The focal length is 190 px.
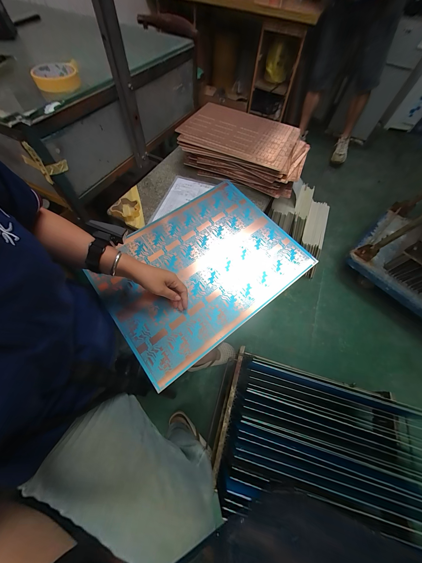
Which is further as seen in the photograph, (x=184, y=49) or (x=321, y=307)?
(x=321, y=307)

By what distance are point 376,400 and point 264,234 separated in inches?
20.48

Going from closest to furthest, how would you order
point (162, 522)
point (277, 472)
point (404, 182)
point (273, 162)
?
point (162, 522), point (277, 472), point (273, 162), point (404, 182)

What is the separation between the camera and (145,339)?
0.440 meters

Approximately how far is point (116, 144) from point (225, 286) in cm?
48.2

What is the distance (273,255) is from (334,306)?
2.464ft

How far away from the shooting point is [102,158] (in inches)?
20.01

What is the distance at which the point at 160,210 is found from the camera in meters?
0.592

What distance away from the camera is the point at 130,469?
329mm

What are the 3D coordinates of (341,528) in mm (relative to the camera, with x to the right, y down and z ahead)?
(217, 410, 323)

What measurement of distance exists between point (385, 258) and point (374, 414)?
0.847 m

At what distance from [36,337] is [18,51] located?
0.940m

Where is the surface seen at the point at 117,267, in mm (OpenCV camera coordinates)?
(-186, -28, 387)

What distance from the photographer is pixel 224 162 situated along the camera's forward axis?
24.48 inches

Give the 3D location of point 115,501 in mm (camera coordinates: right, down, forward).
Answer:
(-151, 347, 308)

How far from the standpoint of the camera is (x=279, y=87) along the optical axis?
62.02 inches

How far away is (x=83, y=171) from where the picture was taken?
1.576 ft

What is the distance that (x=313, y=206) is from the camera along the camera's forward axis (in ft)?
3.385

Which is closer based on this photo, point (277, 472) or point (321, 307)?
point (277, 472)

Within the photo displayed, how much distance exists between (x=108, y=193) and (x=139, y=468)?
0.980 meters

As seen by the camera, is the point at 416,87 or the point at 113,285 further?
the point at 416,87

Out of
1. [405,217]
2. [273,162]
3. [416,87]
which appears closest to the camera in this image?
[273,162]

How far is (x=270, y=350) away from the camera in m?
0.899
